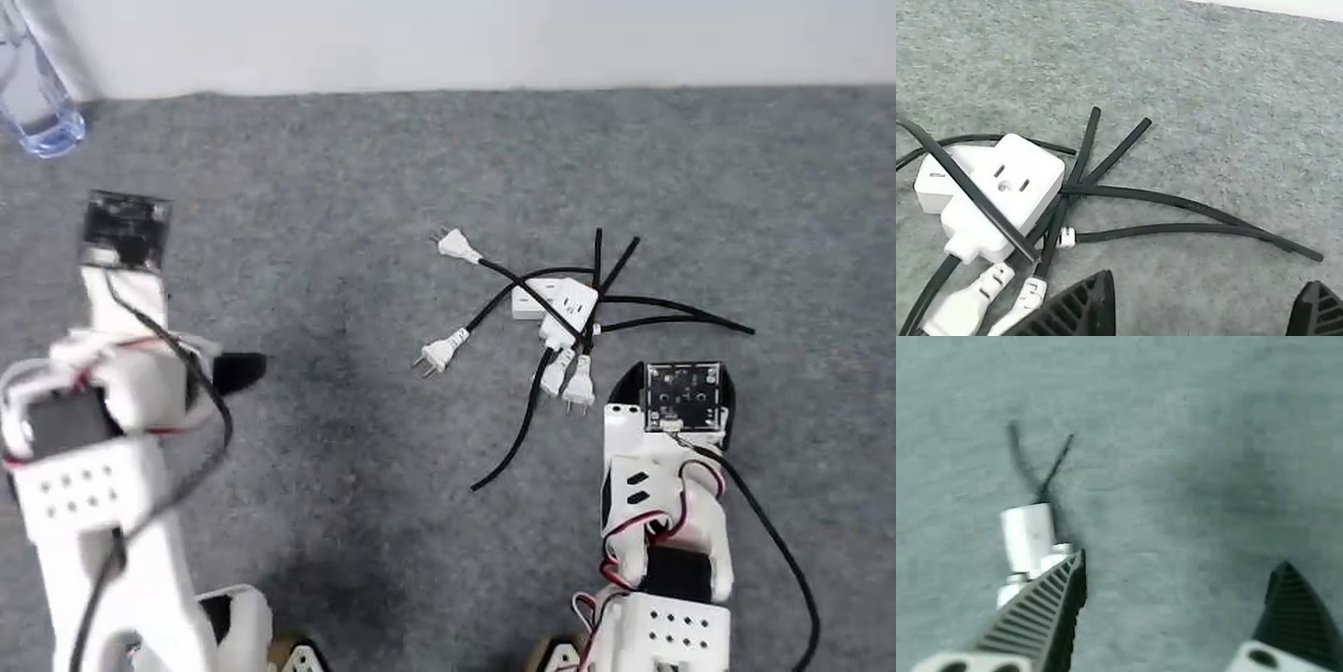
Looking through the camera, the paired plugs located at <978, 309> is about 18.7 centimetres away.
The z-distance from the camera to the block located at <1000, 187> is 19.9 centimetres.
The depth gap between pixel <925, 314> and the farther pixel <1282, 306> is 3.7 centimetres.
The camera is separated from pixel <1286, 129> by 31.6 centimetres.
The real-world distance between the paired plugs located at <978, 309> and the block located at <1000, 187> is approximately 4.9 centimetres.
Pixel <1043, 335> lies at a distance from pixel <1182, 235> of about 15.0 centimetres.
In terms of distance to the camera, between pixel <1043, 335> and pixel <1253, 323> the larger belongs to pixel <1253, 323>.
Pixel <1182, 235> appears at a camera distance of 24.1 centimetres.
